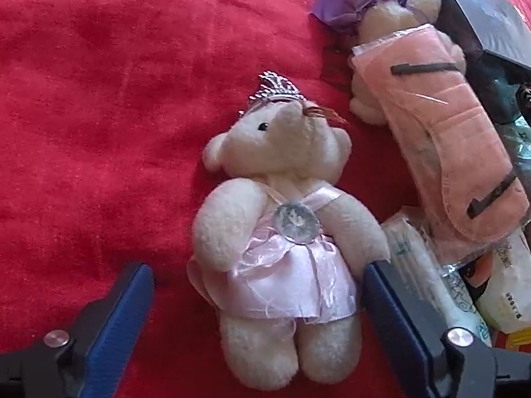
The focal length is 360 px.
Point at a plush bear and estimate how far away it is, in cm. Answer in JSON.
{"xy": [284, 244], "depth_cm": 10.3}
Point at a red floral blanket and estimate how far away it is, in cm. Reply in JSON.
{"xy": [11, 132], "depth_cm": 10.9}
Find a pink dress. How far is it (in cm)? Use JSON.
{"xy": [281, 278], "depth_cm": 9.7}
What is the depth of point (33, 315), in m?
0.094
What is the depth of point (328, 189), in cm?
12.1
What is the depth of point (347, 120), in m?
0.166
